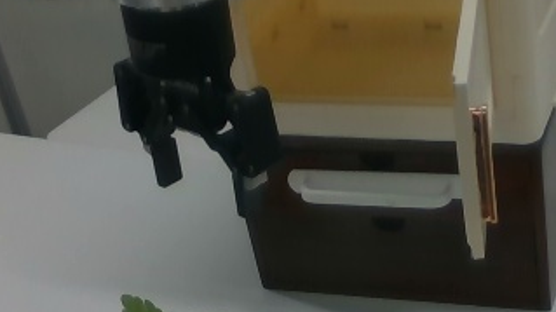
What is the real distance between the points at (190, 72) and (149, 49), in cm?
3.2
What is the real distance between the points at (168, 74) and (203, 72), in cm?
2.4
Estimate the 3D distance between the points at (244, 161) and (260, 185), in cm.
2.8
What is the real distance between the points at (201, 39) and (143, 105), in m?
0.135
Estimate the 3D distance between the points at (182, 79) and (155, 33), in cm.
3.6
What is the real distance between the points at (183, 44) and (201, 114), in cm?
5.9
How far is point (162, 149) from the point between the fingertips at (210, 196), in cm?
5.4
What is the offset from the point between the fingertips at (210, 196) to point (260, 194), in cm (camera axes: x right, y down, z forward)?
4.5, 0.0, -3.8
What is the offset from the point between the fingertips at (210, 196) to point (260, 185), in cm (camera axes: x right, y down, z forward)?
4.5, -0.6, -4.1
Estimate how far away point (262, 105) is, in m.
0.756
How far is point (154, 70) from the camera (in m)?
0.745
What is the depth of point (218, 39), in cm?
74.8
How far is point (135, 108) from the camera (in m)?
0.830
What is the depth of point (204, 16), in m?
0.732
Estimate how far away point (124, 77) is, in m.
0.813
